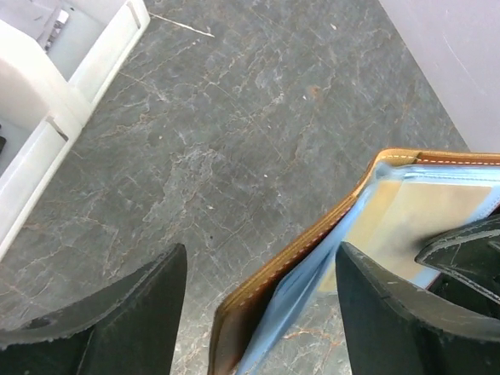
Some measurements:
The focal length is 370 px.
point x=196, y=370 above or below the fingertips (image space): below
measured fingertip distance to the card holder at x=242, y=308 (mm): 30
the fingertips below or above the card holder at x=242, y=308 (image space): above
